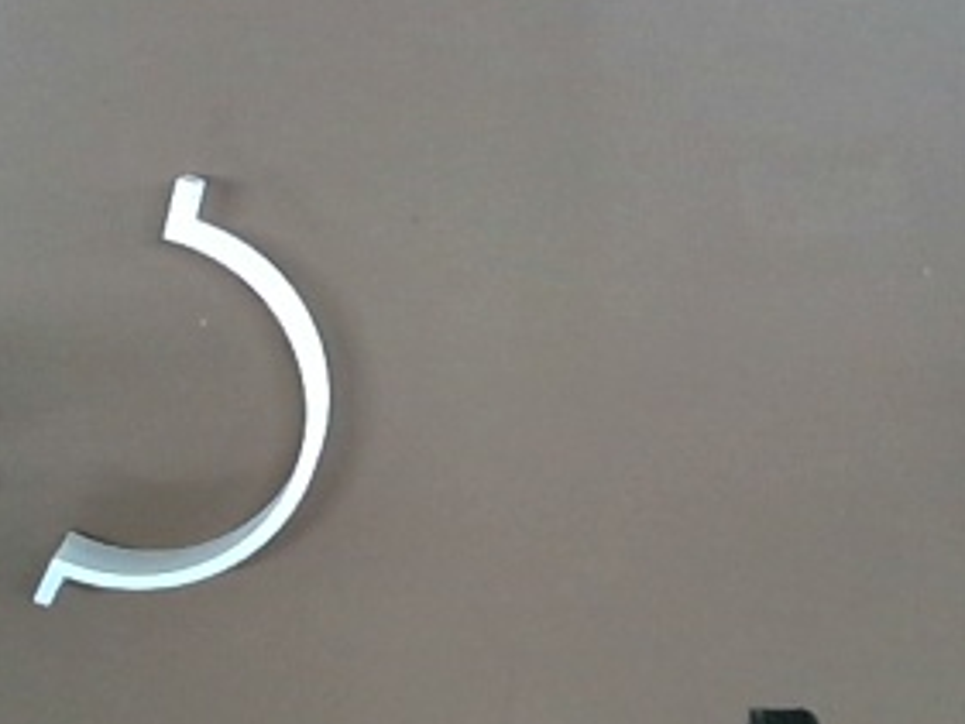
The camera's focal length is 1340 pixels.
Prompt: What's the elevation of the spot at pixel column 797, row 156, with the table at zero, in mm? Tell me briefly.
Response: It's 0mm up.

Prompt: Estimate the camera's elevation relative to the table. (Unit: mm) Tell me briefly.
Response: The camera is at 557mm.

